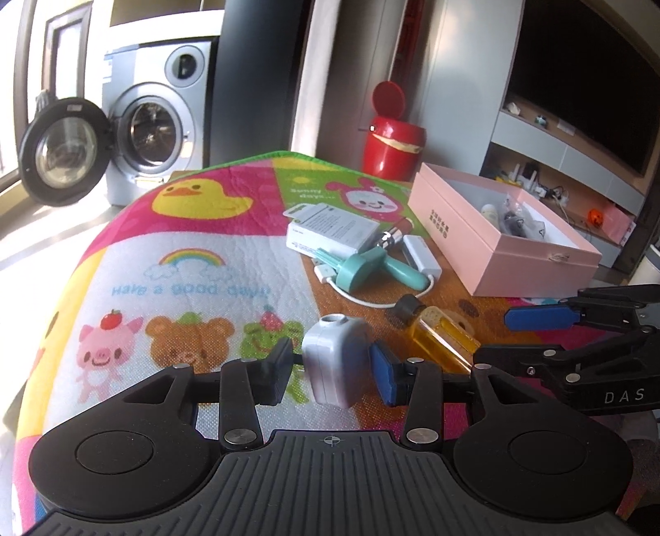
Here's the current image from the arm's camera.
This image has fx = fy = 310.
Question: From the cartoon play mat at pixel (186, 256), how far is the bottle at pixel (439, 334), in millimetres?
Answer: Approximately 208 millimetres.

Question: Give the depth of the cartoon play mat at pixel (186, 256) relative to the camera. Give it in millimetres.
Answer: Approximately 241 millimetres.

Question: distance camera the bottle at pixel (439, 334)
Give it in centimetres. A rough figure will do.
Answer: Approximately 20 centimetres.

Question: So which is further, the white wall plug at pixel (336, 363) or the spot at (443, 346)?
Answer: The spot at (443, 346).

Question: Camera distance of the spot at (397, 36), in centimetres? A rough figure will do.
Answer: Approximately 114 centimetres.

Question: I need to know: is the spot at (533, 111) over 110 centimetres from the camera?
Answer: Yep.

